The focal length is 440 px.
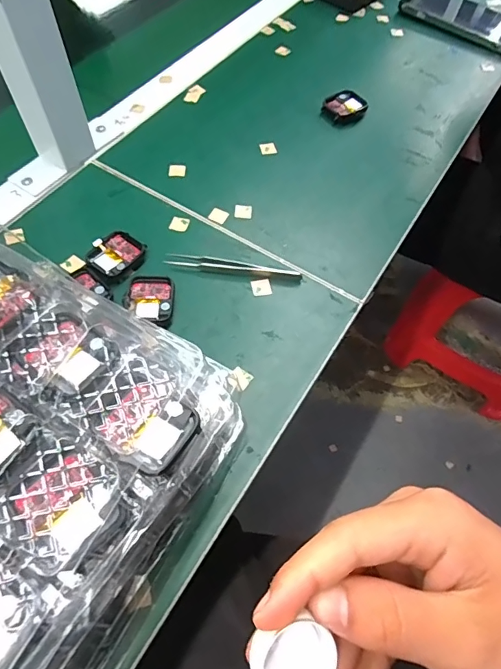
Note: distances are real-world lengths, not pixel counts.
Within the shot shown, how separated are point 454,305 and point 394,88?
57.8 cm

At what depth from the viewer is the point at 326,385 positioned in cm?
111.5

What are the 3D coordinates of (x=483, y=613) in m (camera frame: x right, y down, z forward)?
(0.083, 0.100, 0.158)

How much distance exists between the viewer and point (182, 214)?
40.4cm

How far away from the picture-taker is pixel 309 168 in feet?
1.481

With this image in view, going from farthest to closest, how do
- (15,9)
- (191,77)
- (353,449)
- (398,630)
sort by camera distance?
(353,449) > (191,77) > (15,9) > (398,630)

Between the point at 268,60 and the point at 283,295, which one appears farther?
the point at 268,60

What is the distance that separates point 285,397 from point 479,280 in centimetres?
55.0

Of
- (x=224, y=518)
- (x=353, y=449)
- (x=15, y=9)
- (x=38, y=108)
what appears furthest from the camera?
(x=353, y=449)

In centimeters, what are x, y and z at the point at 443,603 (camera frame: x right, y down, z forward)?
(7.1, 9.8, 16.1)

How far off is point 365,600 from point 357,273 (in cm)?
27.0

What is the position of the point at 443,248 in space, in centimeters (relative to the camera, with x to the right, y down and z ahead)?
(31.8, -14.1, 72.4)

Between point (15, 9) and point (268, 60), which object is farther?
point (268, 60)

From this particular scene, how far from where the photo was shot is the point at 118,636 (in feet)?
0.793

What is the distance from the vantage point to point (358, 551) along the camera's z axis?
165 millimetres

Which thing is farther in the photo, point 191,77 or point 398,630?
point 191,77

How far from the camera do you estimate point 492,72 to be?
540 millimetres

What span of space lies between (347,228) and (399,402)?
2.595ft

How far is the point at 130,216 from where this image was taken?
0.405 meters

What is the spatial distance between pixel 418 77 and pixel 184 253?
381mm

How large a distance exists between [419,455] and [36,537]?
1.008 m

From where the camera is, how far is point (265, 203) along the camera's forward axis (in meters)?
0.417

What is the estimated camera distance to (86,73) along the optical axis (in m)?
1.165
